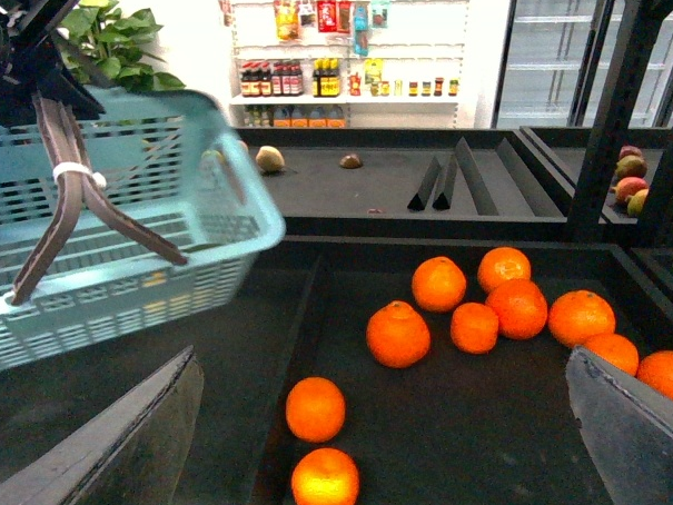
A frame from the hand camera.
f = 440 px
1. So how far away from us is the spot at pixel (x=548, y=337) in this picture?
approximately 0.720 meters
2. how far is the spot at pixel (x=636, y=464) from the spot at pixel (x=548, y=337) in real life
approximately 0.714 meters
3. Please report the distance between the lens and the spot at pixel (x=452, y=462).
approximately 0.539 meters
